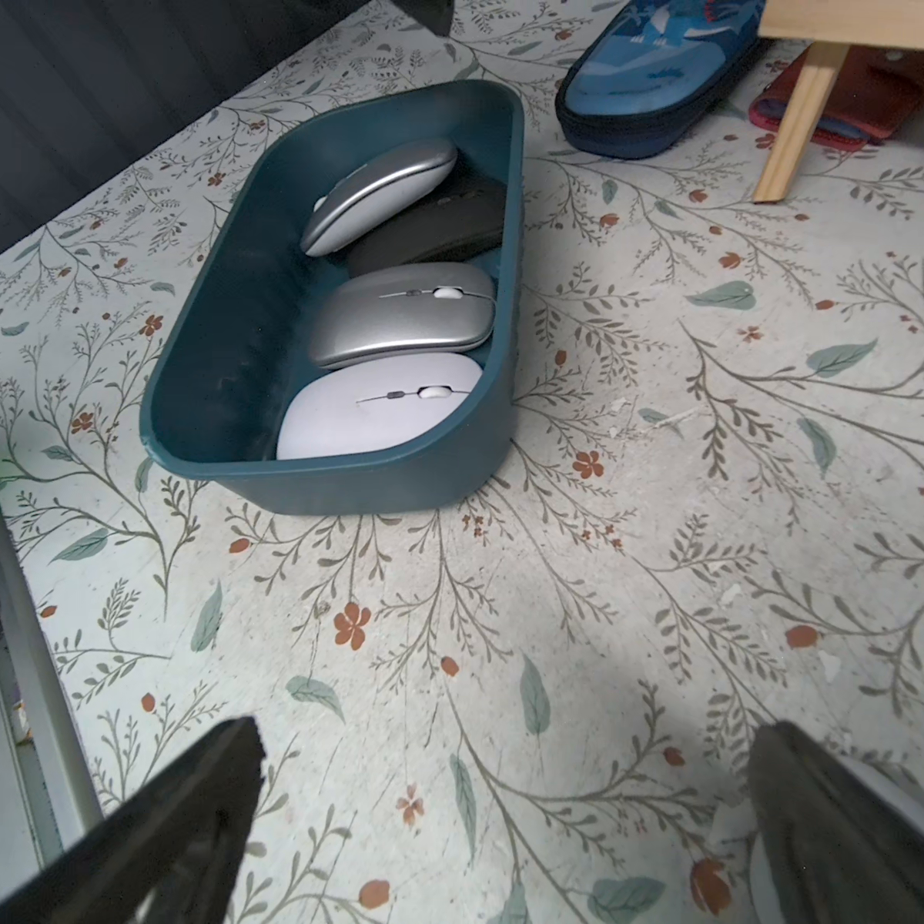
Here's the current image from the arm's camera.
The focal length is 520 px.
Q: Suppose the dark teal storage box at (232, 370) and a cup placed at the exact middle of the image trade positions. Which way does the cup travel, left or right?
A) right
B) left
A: B
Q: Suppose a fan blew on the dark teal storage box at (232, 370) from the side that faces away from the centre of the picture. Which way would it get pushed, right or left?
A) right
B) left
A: A
